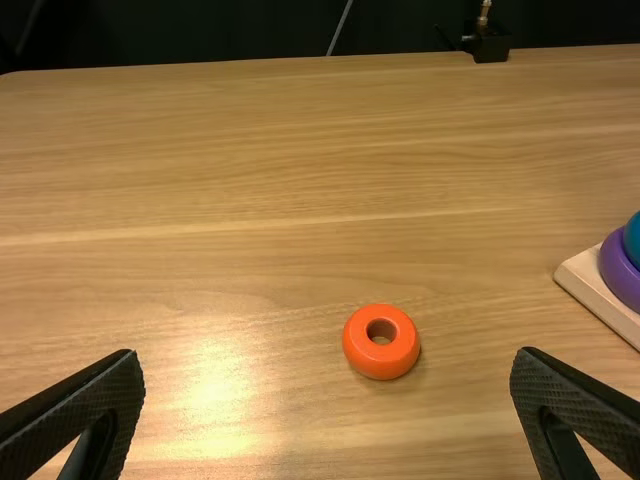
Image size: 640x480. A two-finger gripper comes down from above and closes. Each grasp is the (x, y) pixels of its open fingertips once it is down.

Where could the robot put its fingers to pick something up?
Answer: [[324, 338], [437, 361]]

